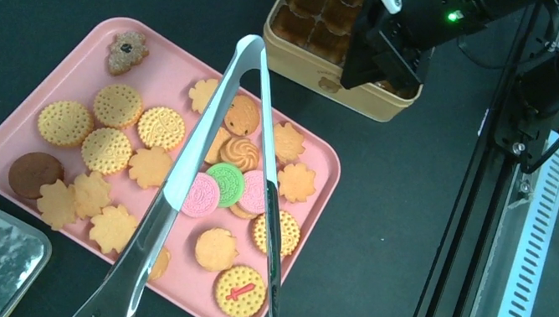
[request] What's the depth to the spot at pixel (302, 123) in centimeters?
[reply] 41.7
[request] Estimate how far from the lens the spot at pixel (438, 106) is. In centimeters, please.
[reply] 46.6
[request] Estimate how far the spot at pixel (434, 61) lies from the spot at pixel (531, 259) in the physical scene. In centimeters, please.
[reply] 26.9
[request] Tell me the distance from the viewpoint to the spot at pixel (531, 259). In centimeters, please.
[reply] 42.6
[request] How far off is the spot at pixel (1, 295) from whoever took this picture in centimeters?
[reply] 30.1
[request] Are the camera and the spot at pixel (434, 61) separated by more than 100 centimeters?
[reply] No
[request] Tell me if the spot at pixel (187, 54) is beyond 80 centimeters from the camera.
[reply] No
